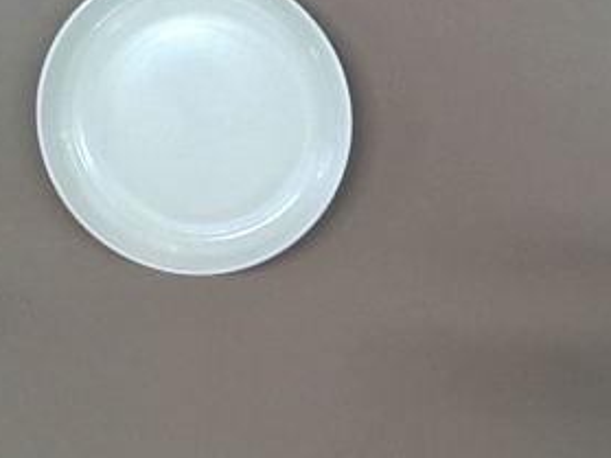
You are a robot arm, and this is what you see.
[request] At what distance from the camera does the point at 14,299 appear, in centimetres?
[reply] 59.6 cm
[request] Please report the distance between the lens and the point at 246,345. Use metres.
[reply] 0.598 m
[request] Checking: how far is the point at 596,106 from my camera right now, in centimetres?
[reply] 55.0 cm
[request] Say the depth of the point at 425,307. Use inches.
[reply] 23.1 in
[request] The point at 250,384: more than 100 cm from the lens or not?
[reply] No
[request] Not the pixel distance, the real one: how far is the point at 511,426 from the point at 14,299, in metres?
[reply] 0.361 m
